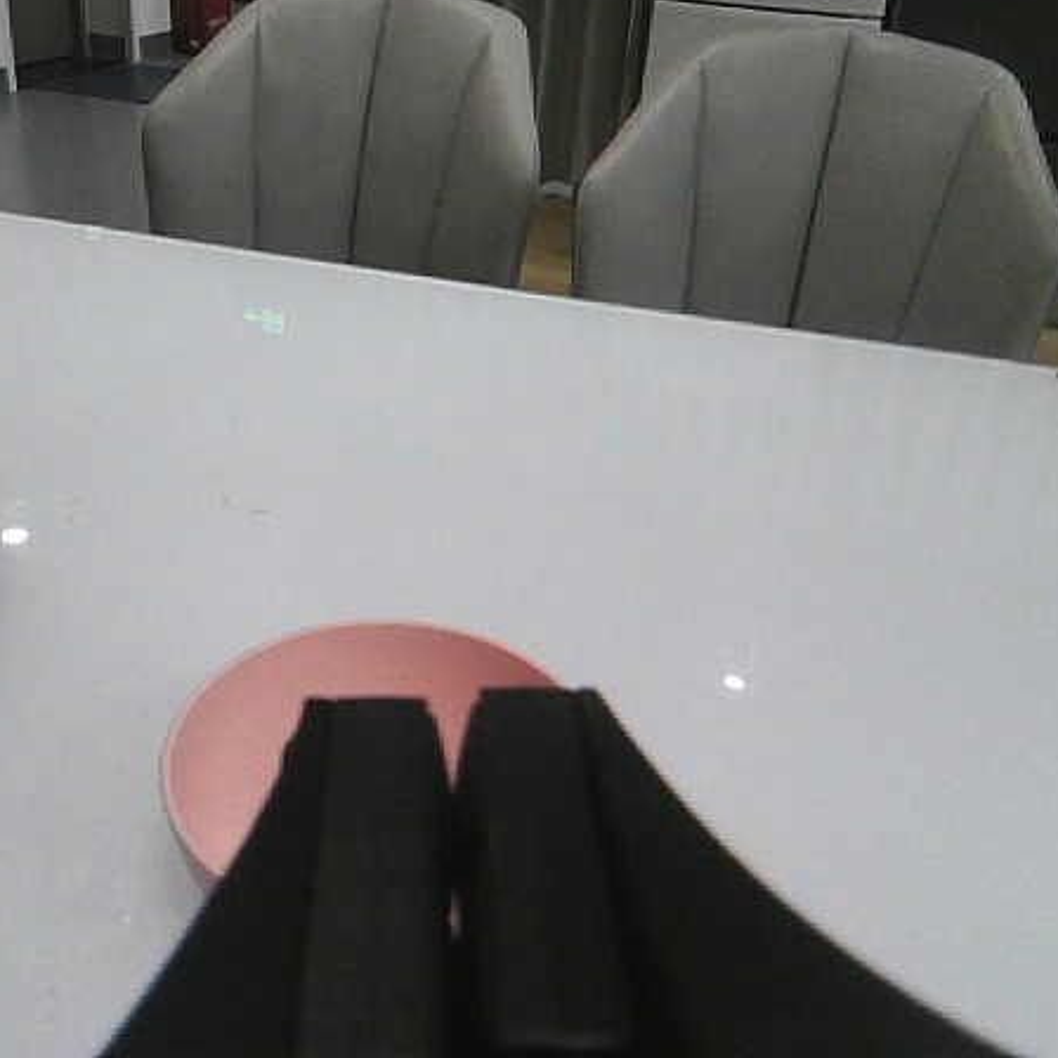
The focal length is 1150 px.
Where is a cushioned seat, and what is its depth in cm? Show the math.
Location: (350, 126)
Endpoints: (166, 91), (535, 144)
Span in pixels = sqrt((535 - 166)**2 + (144 - 91)**2) = 373 px
Actual span ~ 41.5 cm
Depth = focal length * actual span / span in pixels = 1150 * 41.5 / 373 = 127.9 cm
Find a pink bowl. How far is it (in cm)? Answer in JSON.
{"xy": [225, 745], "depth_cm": 38.8}
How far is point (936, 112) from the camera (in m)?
1.135
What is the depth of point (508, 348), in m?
0.816
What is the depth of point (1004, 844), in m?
0.417
